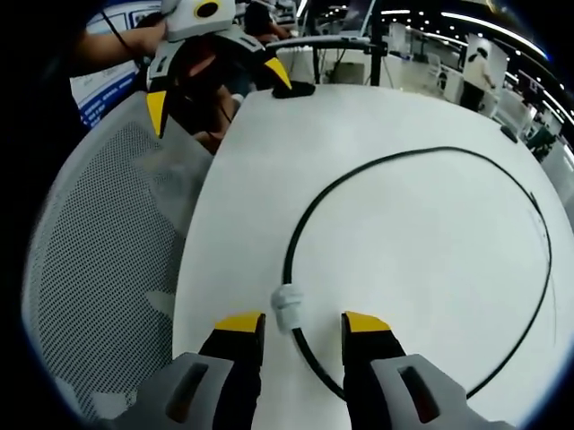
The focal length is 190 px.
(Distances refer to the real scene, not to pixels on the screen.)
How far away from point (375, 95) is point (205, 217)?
0.461 m

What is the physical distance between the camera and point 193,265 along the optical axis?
0.164 metres

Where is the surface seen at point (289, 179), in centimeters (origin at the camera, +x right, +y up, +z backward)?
(-0.7, 5.0, -21.3)

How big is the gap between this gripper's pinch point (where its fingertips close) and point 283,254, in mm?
53

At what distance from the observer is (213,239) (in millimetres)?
178

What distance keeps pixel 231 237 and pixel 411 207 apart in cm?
19.0

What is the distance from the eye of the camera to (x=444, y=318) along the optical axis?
0.112 metres

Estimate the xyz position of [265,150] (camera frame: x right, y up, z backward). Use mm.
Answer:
(-42, 102, -251)

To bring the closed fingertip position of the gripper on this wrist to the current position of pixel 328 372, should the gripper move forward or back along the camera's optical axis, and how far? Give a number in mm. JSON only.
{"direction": "back", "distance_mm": 19}

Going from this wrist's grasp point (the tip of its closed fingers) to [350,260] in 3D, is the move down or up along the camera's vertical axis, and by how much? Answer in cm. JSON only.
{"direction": "up", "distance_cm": 3.0}

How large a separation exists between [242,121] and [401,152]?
0.283 m

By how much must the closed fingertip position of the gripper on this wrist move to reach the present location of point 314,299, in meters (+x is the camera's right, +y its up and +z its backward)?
(0.011, 0.002, -0.014)

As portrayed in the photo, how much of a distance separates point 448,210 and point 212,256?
265mm

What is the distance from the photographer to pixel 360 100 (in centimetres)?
33.9

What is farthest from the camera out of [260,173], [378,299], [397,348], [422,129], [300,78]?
[300,78]

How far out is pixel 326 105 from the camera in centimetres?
32.6

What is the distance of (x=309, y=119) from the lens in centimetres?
29.4

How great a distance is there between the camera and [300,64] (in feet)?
3.893

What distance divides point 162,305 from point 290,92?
1.494 ft

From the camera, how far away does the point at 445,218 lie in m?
0.166

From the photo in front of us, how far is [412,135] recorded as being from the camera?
25.5 cm

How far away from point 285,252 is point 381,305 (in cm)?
9.4

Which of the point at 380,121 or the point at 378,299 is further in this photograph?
the point at 380,121

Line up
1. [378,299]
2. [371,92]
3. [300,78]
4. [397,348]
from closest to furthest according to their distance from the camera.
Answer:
[397,348] → [378,299] → [371,92] → [300,78]

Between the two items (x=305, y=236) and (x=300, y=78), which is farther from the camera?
(x=300, y=78)

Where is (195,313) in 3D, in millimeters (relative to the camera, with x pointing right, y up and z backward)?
(-89, -81, -138)

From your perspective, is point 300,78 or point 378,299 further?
point 300,78
